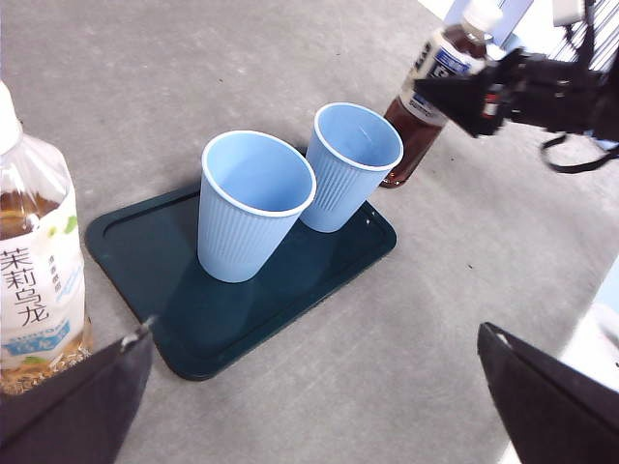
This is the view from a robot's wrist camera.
Prompt: Is the white cap at [486, 19] to the gripper's left or to its right?
Response: right

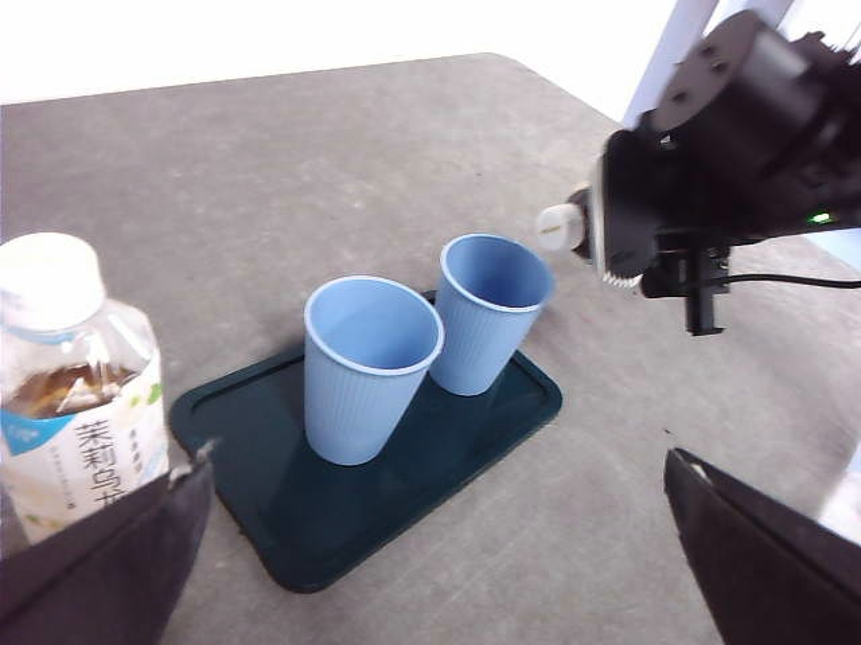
Prompt: Is the tray at [315, 516] to the gripper's left or to its right?
Response: left

